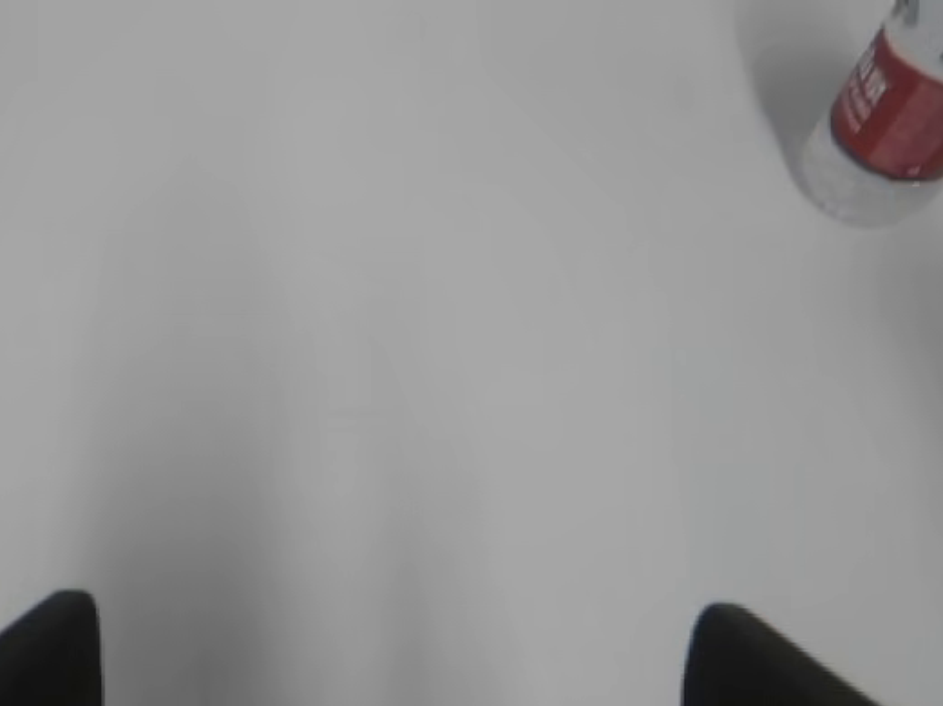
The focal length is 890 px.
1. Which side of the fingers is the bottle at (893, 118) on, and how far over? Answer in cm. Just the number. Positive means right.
20.2
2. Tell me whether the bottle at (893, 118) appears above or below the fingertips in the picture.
above
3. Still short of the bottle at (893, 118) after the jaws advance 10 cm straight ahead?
yes
